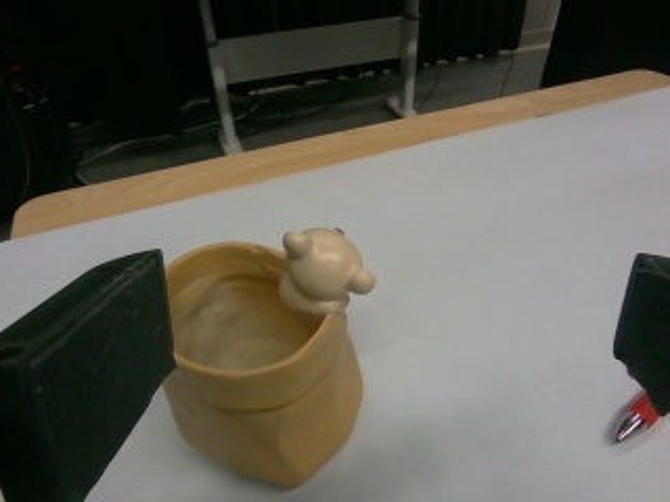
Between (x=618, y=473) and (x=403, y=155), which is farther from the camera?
(x=403, y=155)

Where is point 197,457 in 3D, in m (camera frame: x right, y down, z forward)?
(-0.062, 0.093, 0.206)

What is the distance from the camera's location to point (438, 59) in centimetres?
232.7

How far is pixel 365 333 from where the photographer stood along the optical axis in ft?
0.849

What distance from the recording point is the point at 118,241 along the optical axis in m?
0.332

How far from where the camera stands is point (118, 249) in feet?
1.066

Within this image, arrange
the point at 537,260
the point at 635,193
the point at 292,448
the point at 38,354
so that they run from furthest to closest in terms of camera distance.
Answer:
the point at 635,193 > the point at 537,260 > the point at 292,448 > the point at 38,354

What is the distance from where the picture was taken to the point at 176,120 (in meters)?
1.661

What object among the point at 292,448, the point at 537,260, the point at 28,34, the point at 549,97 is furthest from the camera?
the point at 28,34

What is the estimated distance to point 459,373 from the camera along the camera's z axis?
9.29 inches

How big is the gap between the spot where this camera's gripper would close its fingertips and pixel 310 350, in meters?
0.055

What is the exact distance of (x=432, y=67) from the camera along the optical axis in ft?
7.751

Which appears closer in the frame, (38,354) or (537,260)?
(38,354)

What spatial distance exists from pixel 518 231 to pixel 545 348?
108 mm

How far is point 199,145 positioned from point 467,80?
1.326 metres

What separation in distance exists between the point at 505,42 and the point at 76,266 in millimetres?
2637

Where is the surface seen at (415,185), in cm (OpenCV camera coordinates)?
(6.7, -5.5, 37.8)

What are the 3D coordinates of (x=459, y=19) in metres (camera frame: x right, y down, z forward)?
(0.617, -1.147, 2.224)

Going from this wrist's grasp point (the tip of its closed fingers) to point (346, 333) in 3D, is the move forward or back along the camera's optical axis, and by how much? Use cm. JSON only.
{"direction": "forward", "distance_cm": 6.9}

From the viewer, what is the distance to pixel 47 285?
0.298 m

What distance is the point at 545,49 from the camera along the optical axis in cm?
258.3

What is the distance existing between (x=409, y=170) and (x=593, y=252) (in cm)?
16.2

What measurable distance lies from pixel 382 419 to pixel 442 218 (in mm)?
173

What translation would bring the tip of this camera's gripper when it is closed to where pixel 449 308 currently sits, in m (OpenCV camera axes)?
(0.055, 0.027, 0.158)

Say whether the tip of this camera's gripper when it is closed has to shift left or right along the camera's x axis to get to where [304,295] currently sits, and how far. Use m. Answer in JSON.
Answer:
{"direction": "left", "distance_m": 0.024}

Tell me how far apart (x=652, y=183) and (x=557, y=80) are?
45.05 inches

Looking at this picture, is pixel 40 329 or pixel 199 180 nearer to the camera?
pixel 40 329
